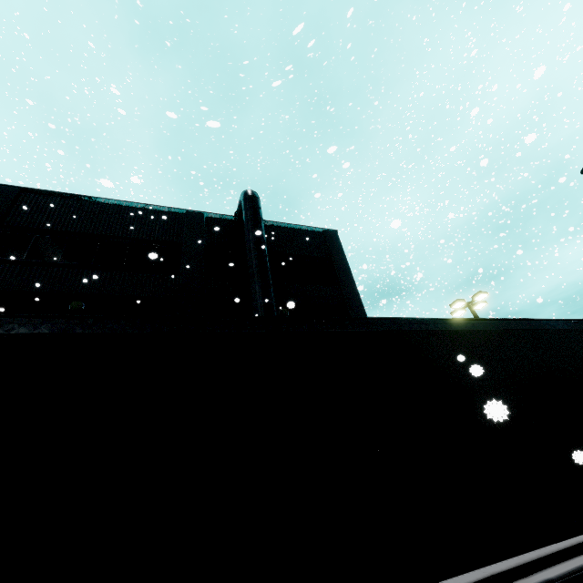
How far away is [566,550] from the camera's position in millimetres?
6172

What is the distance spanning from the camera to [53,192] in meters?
13.5

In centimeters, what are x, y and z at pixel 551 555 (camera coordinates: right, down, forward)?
(538, 545, 603)

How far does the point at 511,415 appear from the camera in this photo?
4031 mm

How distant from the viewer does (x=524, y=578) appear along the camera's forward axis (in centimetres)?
558

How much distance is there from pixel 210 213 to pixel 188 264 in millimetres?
3893

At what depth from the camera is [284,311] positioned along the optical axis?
527 inches

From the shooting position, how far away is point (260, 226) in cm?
1389

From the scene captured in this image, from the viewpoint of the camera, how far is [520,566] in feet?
18.8

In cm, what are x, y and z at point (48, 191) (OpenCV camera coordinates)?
(-1118, -459, 1342)

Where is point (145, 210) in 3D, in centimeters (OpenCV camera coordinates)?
(-742, -409, 1480)

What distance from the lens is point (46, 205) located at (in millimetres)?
13195

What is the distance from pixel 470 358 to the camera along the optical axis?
447 centimetres

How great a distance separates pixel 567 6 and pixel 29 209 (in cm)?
1932
